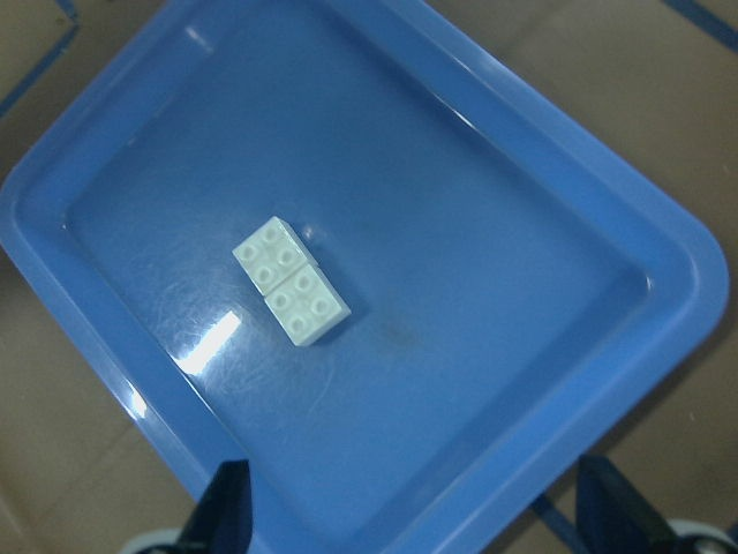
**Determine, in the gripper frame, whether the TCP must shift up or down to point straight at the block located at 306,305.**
You'd move up.

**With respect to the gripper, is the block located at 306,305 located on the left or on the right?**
For the block located at 306,305, it's left.

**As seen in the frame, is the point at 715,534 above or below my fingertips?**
The point at 715,534 appears below the fingertips in the frame.

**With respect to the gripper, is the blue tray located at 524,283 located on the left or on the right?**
For the blue tray located at 524,283, it's right.

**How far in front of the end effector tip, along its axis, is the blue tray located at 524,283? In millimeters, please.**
Looks like 122 mm.

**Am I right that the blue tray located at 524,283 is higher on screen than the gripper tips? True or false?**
True.

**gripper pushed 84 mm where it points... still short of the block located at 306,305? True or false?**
True

